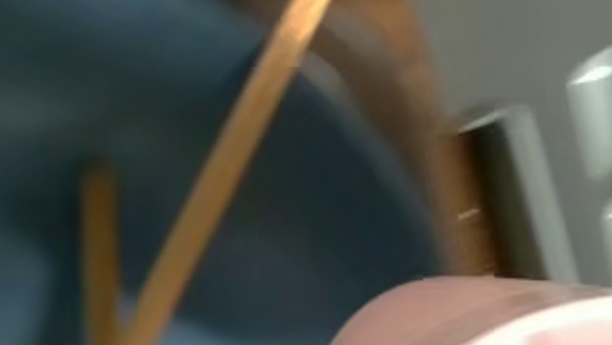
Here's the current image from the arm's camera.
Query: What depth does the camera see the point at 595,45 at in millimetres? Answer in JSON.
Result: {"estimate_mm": 211}
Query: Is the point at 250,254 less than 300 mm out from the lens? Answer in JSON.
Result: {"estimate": true}
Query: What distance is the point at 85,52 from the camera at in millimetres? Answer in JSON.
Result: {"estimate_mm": 170}
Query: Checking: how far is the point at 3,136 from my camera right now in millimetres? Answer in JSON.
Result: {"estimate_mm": 174}
